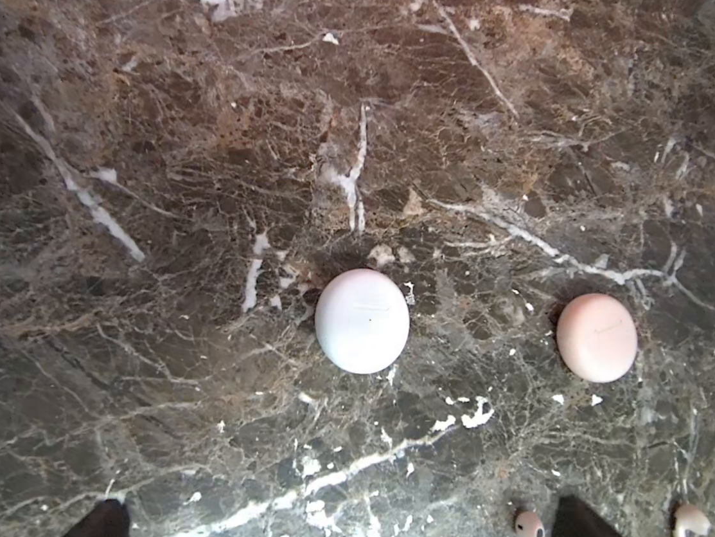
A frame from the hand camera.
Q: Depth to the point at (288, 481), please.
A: That's 21.3 centimetres.
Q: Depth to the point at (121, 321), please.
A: That's 19.8 centimetres.
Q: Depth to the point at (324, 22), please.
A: That's 25.4 centimetres.
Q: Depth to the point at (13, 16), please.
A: That's 20.1 centimetres.
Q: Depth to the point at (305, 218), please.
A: That's 23.4 centimetres.
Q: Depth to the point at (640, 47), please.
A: That's 33.6 centimetres.
